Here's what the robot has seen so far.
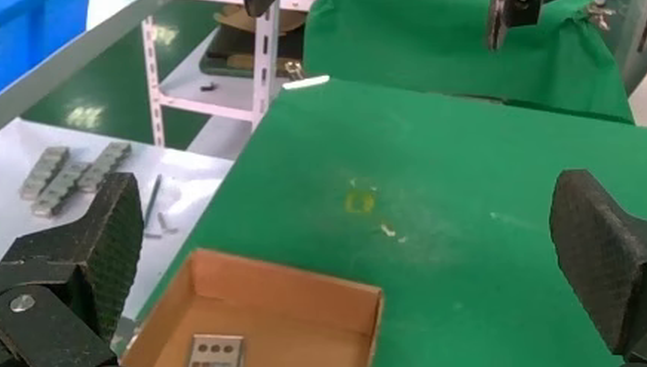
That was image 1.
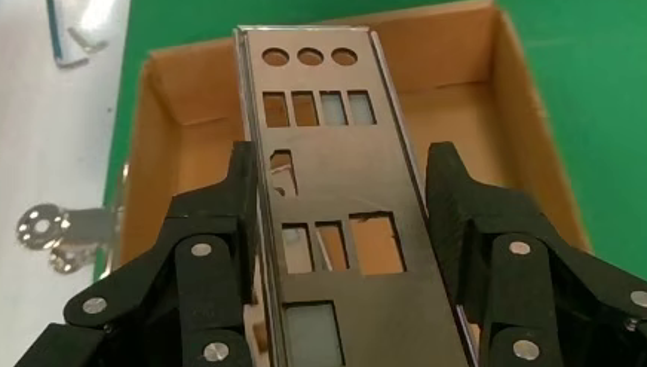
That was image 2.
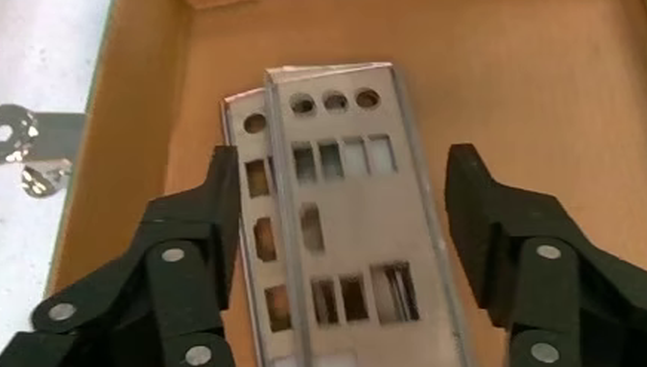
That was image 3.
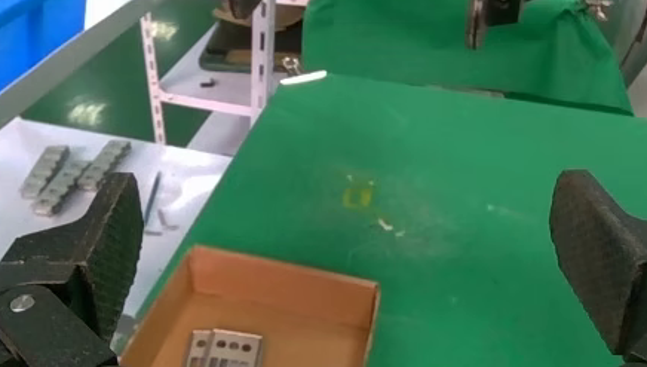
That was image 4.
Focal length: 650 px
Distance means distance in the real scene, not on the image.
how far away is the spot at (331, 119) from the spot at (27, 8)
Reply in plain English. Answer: Straight-line distance, the spot at (27, 8) to the spot at (331, 119): 56.3 cm.
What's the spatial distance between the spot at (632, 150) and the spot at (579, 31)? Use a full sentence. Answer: A straight line from the spot at (632, 150) to the spot at (579, 31) would be 55.1 cm long.
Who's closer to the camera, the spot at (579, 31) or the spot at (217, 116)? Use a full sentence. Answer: Out of the spot at (579, 31) and the spot at (217, 116), closest to the camera is the spot at (579, 31).
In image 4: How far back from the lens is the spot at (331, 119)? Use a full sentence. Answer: The distance between the lens and the spot at (331, 119) is 88.6 cm.
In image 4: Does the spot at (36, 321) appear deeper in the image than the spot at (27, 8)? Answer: no
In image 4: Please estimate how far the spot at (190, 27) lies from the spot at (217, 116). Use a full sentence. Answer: As the crow flies, the spot at (190, 27) to the spot at (217, 116) is 56.1 cm.
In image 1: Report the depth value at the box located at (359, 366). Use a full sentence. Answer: The box located at (359, 366) is at a depth of 56.6 cm.
